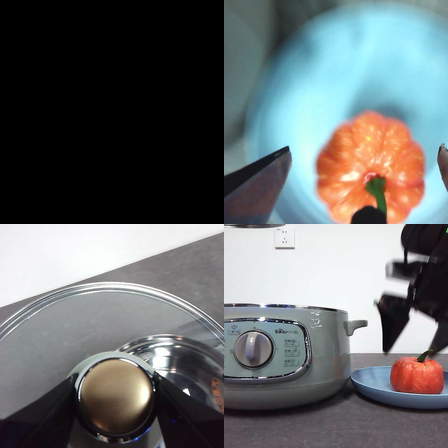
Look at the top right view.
Is the fingertip distance to the pumpkin near (370,166) shorter than 2 centimetres? Return JSON. Answer: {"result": true}
Distance of the plate near (399,83) from the lens? Answer in cm. Return JSON. Answer: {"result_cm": 18.8}
how far to strafe and how far to raise or lower to aim at the plate near (399,83)
Answer in cm. Return JSON. Count right and down as positive. Answer: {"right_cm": 3.0, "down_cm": -2.8}
